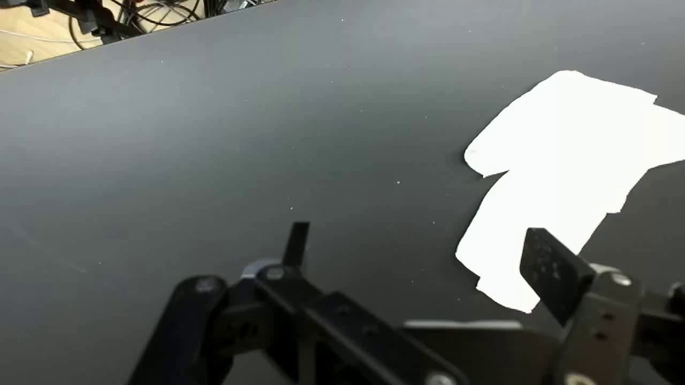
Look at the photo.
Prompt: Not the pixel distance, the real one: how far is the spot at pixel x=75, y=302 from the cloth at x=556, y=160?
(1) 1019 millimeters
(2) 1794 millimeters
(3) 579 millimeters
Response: (3)

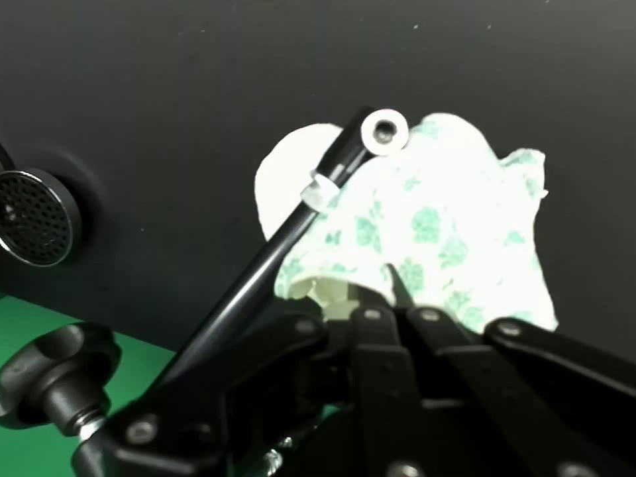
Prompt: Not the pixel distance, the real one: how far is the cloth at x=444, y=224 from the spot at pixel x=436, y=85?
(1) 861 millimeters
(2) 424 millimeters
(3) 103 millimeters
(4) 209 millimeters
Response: (4)

